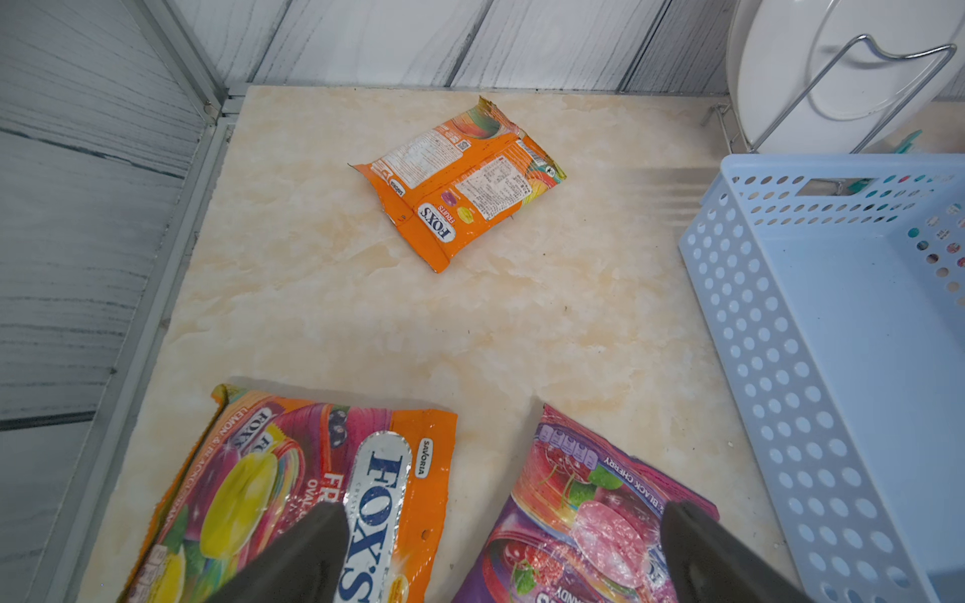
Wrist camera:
The basket seen at (x=822, y=243) or the white plate seen at (x=785, y=55): which one is nearer the camera? -> The white plate is closer.
Can the hand, opened 7 cm, get around the orange bag seen at (x=460, y=179)? Write 1 for yes and 0 for no. -> 0
Compute the depth of the orange bag seen at (x=460, y=179) in camera coordinates. -> Approximately 31.0 cm.
